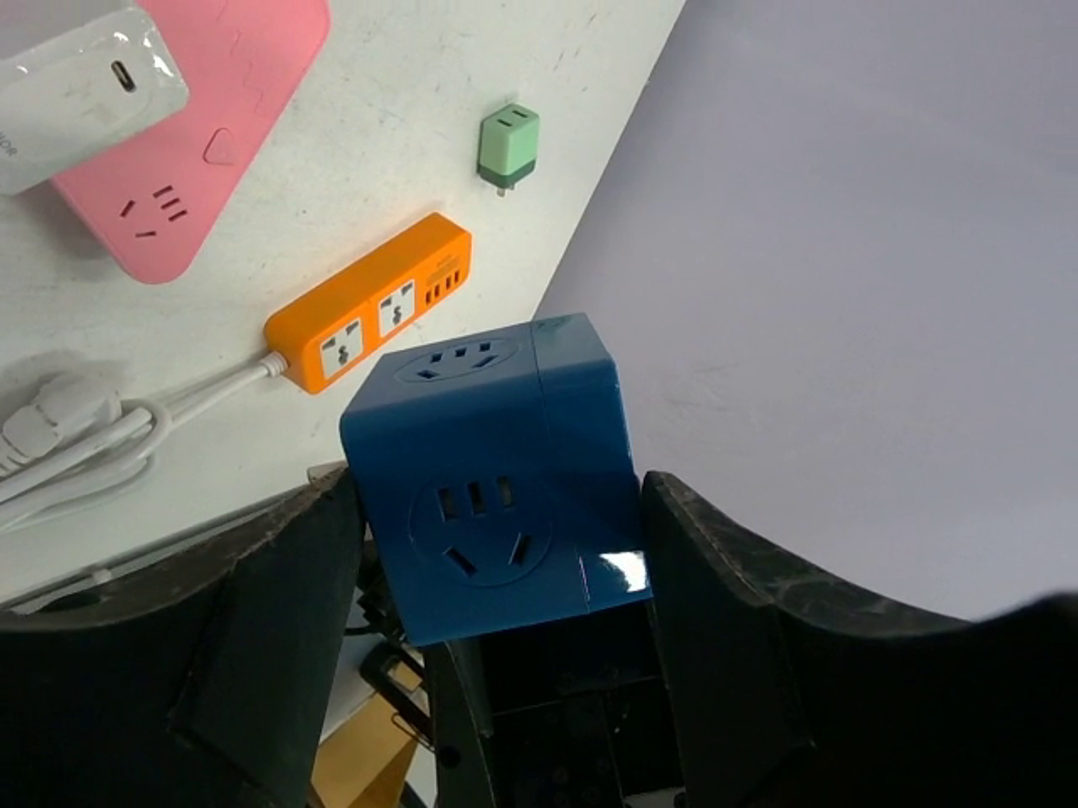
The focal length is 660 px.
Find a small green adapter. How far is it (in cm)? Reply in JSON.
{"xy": [511, 130], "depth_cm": 45.3}
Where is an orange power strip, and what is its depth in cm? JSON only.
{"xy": [346, 318], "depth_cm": 40.3}
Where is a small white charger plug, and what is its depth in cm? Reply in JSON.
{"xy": [91, 76], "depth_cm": 15.8}
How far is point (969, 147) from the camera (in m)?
0.592
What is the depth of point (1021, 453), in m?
0.622
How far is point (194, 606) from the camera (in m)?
0.076
